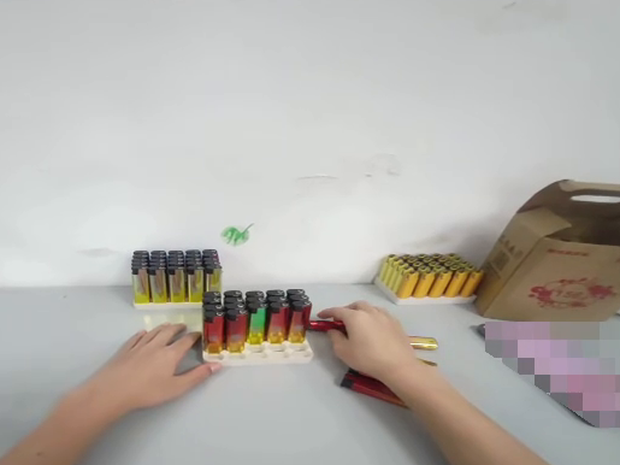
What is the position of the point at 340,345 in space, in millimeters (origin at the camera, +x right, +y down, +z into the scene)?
(31, 155, 399)

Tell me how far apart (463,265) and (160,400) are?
455mm

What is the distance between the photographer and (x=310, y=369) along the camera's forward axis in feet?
1.268

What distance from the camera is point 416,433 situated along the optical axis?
12.70 inches

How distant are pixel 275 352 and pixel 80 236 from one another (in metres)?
0.318

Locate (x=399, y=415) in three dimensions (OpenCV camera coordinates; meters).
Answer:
(0.081, 0.217, 0.344)

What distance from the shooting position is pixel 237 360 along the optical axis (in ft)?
1.241

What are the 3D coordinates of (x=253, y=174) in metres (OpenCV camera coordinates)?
(-0.071, -0.091, 0.481)

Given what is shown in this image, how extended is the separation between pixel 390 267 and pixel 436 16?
0.353 metres

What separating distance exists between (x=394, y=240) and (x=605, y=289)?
23.5 centimetres

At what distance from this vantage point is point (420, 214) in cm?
57.6

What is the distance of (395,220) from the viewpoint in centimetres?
57.7

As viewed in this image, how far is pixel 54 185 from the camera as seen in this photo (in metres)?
0.422

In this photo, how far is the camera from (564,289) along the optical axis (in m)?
0.529

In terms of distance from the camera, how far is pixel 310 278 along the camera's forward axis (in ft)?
1.992

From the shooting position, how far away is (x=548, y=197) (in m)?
0.541
